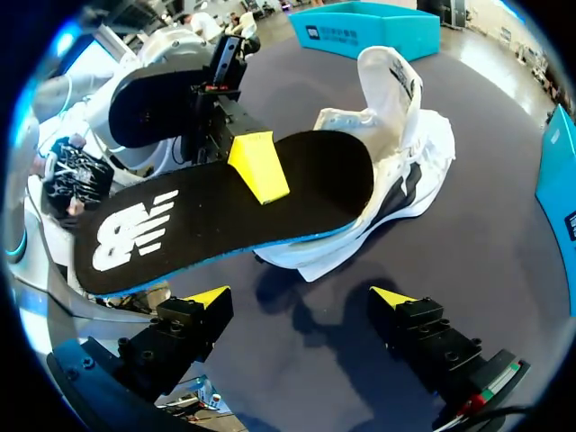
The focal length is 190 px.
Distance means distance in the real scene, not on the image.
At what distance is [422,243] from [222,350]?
1.028 feet

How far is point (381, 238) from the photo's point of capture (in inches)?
8.19

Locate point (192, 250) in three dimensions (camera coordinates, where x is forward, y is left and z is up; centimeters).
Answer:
(7.3, 4.8, -1.3)

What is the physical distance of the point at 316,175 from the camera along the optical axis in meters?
0.118

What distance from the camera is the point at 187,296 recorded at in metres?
0.267

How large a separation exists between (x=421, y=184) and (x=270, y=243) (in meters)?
0.167

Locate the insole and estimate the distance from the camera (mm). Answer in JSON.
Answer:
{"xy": [225, 211], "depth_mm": 88}

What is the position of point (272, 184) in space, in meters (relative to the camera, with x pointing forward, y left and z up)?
(0.102, 0.016, 0.020)

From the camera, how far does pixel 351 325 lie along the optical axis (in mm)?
187

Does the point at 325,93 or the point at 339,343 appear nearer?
the point at 339,343

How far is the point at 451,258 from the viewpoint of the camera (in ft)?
0.561

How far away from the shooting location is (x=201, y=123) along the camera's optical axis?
114 millimetres

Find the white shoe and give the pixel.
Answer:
[406,152]

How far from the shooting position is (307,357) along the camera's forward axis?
187mm

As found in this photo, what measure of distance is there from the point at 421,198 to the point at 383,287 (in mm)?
107

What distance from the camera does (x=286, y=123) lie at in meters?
0.316

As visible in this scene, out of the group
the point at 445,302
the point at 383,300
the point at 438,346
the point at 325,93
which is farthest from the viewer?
the point at 325,93

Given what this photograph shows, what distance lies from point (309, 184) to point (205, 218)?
6.3 centimetres

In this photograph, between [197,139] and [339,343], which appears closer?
[197,139]
